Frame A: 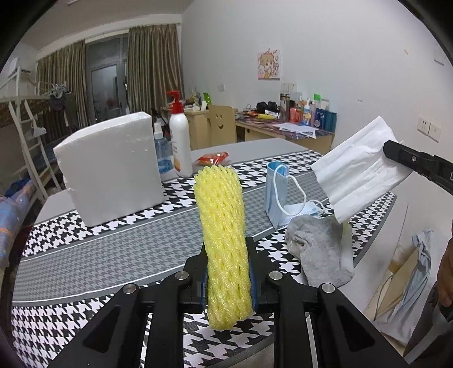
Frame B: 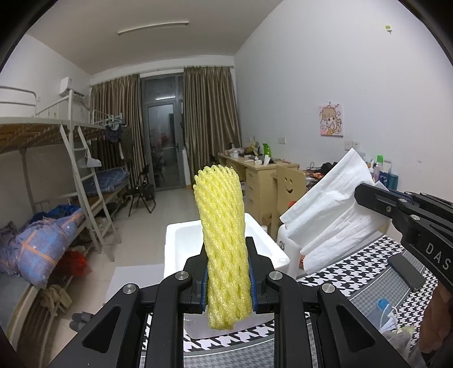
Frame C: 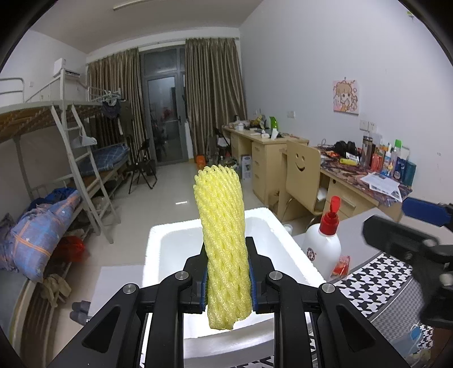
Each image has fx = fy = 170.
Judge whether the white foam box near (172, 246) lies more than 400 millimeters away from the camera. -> No.
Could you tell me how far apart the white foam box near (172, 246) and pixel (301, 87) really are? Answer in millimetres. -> Approximately 2100 millimeters.
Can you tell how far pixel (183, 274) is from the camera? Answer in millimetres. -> Somewhere near 76 millimeters.
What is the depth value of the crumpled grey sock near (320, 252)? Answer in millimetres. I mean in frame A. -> 178 millimeters.
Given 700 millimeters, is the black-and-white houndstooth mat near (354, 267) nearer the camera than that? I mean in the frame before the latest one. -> Yes.
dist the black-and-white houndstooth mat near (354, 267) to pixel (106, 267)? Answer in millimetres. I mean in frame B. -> Roughly 1944 millimeters.
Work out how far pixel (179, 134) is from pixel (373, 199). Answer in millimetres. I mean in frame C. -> Roughly 3581 millimeters in a straight line.
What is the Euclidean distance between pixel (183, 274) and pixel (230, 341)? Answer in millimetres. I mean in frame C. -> approx 77 millimeters
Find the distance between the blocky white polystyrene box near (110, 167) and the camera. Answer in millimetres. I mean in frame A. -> Roughly 225 millimeters.
